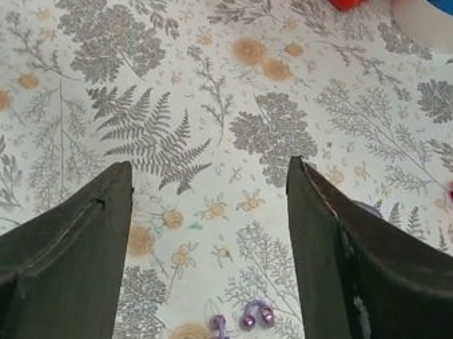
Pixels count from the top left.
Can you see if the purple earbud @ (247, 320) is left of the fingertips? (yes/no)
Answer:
no
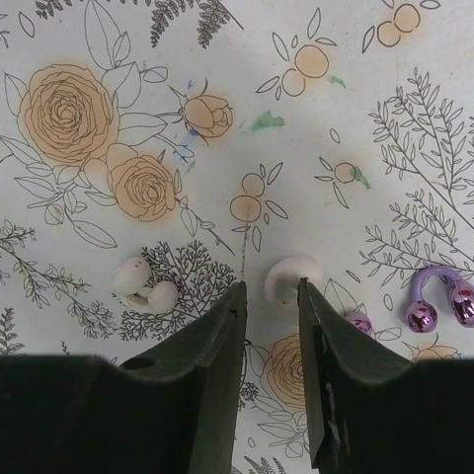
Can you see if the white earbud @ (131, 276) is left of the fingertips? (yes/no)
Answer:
yes
